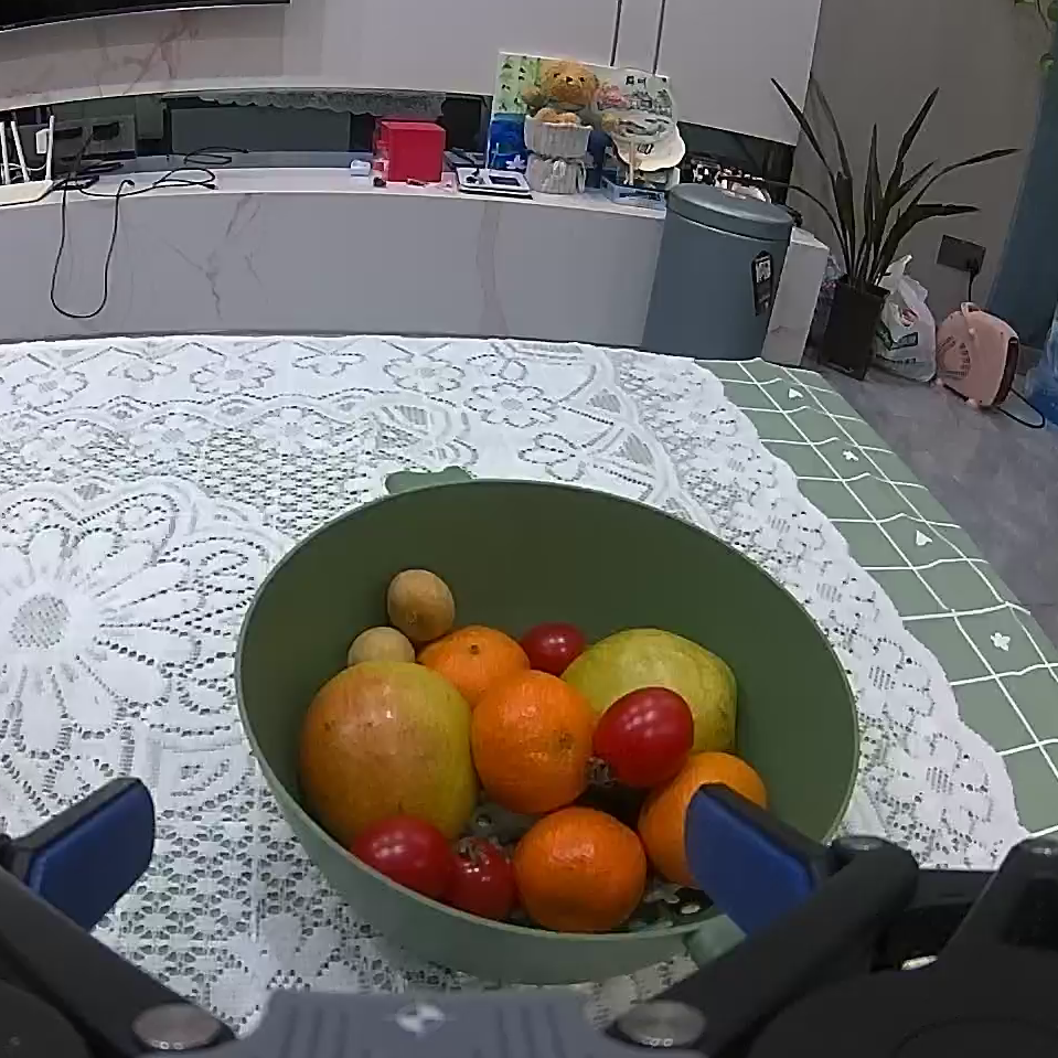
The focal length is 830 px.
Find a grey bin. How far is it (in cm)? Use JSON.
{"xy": [723, 275], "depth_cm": 137.8}
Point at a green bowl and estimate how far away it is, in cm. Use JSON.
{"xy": [546, 545], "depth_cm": 33.0}
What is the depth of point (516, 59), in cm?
151.6
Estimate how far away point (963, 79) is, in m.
1.48
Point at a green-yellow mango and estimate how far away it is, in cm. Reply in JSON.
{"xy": [656, 672], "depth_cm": 27.8}
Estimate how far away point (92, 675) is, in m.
0.34
